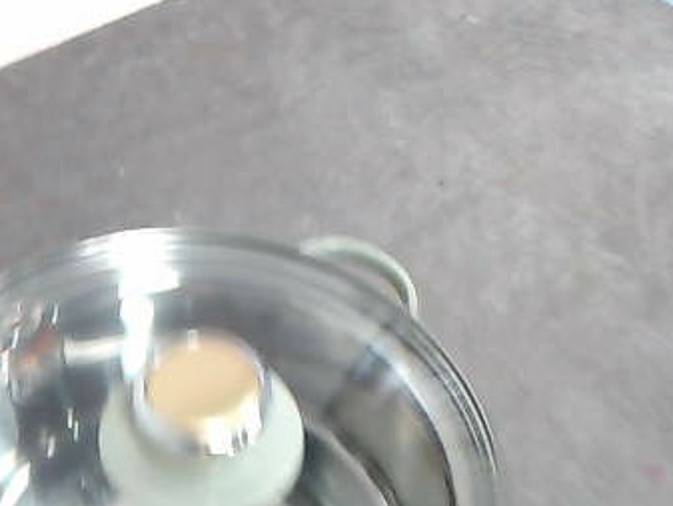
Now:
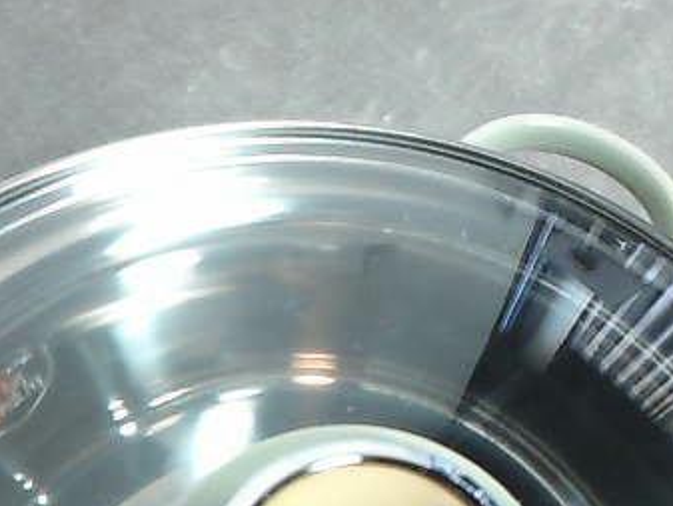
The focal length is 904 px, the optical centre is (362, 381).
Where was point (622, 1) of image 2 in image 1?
[441, 193]
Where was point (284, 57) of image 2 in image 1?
[215, 217]
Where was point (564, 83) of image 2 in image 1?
[399, 241]
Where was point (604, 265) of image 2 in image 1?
[360, 309]
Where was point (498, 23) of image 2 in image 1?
[358, 203]
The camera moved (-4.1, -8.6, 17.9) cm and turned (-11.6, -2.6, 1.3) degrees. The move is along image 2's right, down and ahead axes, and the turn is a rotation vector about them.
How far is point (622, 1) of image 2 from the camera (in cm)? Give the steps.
Same point in image 1: (441, 193)
Lens distortion: small
Corrected for the turn = (441, 193) rotated by (11.6, 2.6, -1.3) degrees = (483, -13)
Disparity in x = 483 - 622 = -139 px
Pixels from centre = 483 - 362 = 121 px
Depth = (focal length * move right - pixels from centre * move ahead) / disparity = (904 * (-4.1) - 121 * 17.9) / (-139) = (-3706.4 - 2165.9) / (-139) = -5872.3 / (-139) = 42.2 cm
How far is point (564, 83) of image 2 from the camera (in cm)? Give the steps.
Same point in image 1: (399, 241)
Lens distortion: small
Corrected for the turn = (399, 241) rotated by (11.6, 2.6, -1.3) degrees = (438, 43)
Disparity in x = 438 - 564 = -126 px
Pixels from centre = 438 - 362 = 76 px
Depth = (focal length * move right - pixels from centre * move ahead) / disparity = (904 * (-4.1) - 76 * 17.9) / (-126) = (-3706.4 - 1360.4) / (-126) = -5066.8 / (-126) = 40.2 cm
